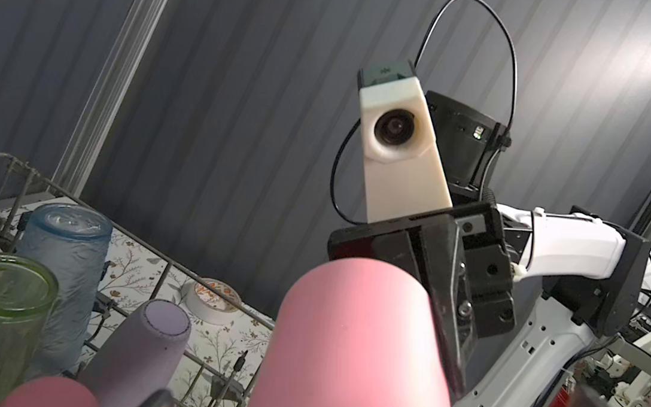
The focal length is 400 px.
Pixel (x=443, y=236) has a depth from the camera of 19.6 cm.
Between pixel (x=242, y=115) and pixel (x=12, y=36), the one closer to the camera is pixel (x=12, y=36).
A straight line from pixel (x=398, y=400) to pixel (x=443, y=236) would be 9.4 cm long.
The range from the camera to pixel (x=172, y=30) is 79.0 cm.
